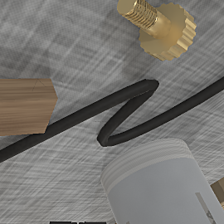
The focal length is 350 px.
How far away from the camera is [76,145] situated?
19.4 cm

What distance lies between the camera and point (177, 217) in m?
0.197

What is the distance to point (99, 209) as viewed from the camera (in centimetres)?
29.7

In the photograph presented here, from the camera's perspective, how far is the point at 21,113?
0.441 feet

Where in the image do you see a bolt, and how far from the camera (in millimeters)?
[160, 27], 123 millimeters

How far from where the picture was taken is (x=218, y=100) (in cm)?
21.1

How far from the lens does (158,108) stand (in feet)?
0.635
